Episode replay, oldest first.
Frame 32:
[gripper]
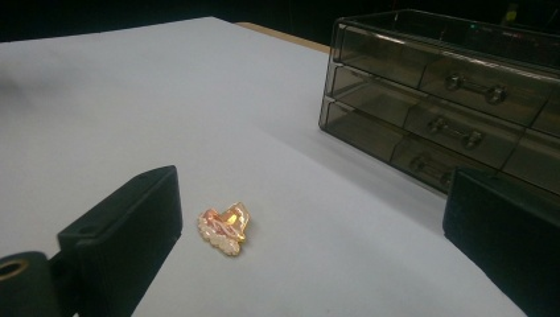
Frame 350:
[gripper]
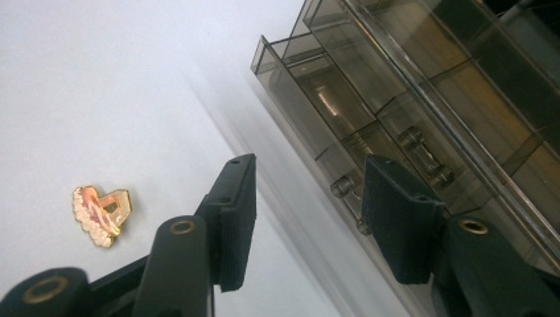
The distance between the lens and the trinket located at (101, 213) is 15.9 cm.
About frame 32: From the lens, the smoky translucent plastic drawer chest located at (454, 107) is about 19.6 cm away.
